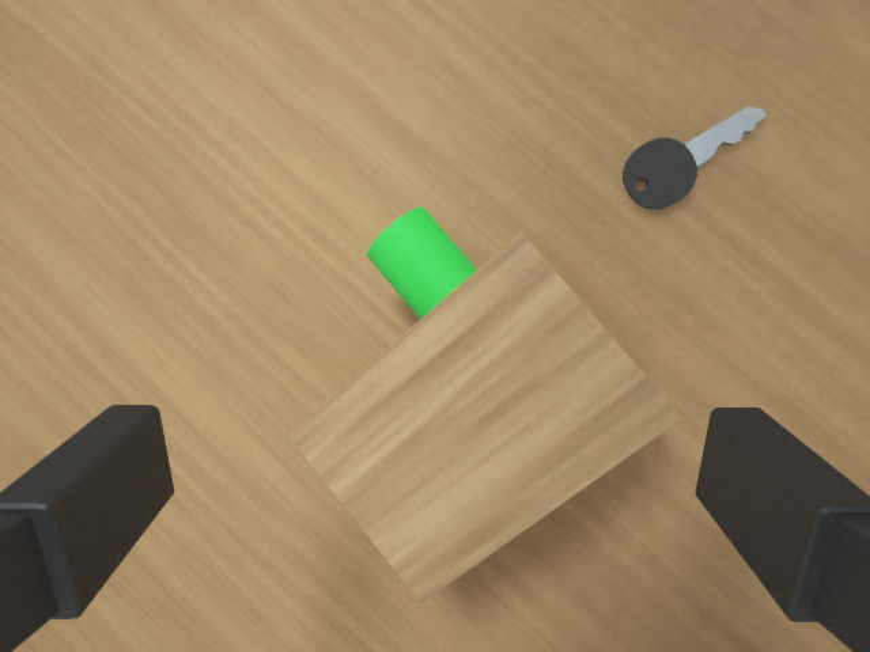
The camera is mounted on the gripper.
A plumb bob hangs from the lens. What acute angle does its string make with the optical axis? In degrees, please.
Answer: 13 degrees
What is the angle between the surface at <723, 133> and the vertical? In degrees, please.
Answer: 90 degrees
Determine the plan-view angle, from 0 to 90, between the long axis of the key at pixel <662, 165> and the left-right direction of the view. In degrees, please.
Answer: 39 degrees
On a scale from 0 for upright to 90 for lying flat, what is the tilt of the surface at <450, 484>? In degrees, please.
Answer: 90 degrees
